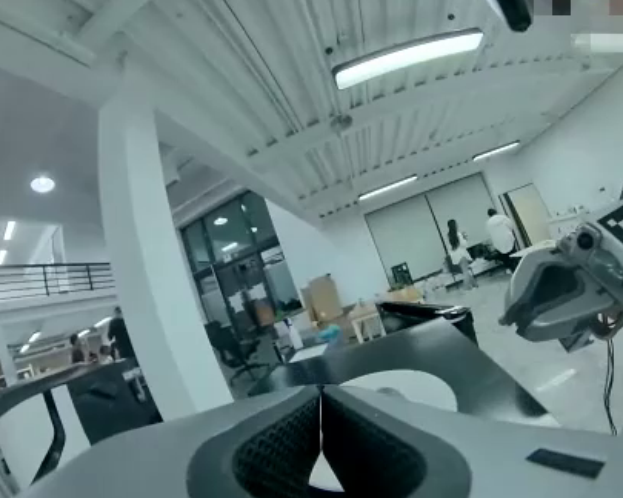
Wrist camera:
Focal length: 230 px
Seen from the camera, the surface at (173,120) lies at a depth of 134.2 cm.
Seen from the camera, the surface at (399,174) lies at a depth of 422.0 cm.
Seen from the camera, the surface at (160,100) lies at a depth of 122.7 cm.
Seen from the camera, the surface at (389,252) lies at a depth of 519.4 cm.
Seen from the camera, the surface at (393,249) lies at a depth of 517.2 cm.
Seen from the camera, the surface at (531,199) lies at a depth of 427.9 cm.
